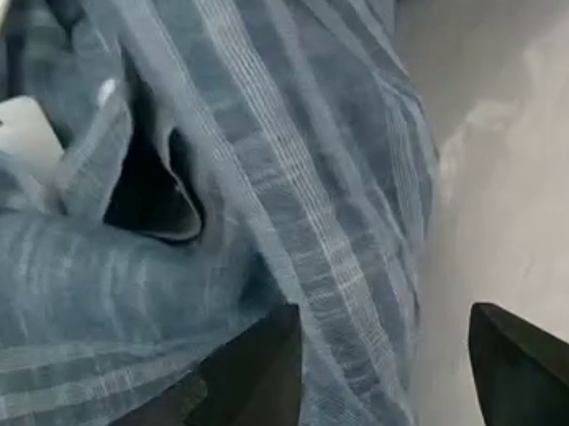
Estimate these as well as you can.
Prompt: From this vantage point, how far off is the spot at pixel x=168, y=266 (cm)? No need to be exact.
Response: 17 cm

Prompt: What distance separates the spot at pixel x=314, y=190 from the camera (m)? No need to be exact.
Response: 0.14 m

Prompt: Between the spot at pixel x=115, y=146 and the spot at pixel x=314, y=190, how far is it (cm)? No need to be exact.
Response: 11 cm

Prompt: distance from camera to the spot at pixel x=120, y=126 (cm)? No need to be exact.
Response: 22 cm

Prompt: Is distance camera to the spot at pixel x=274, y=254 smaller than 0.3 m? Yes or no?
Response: yes

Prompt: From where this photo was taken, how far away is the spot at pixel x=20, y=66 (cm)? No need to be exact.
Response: 25 cm

